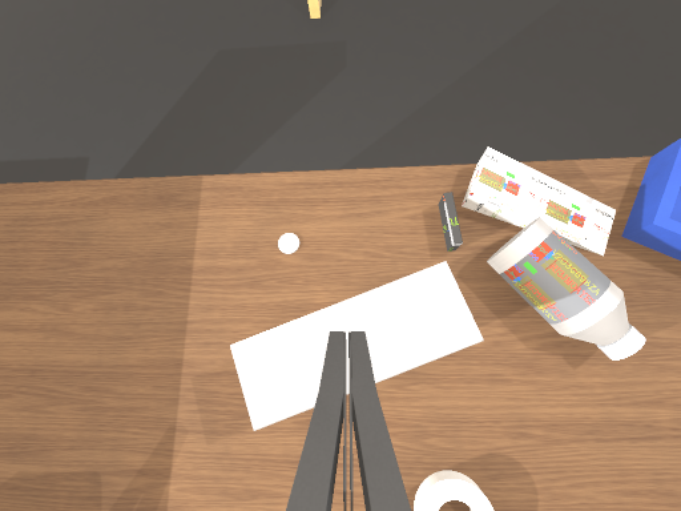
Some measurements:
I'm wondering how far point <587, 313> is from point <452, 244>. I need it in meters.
Approximately 0.116 meters
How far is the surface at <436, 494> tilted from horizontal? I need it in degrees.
Approximately 1°
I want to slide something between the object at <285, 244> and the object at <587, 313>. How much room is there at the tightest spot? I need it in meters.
Approximately 0.183 meters
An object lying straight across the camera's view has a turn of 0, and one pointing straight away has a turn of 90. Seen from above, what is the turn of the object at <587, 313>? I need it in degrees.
Approximately 50°
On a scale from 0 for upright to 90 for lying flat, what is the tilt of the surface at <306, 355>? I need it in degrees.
Approximately 90°
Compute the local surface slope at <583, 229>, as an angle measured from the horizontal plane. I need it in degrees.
Approximately 14°
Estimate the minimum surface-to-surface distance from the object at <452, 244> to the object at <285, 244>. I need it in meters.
Approximately 0.148 meters
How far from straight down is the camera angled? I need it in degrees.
Approximately 15°
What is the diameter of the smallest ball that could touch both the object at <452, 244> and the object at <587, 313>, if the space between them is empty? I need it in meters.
Approximately 0.027 meters
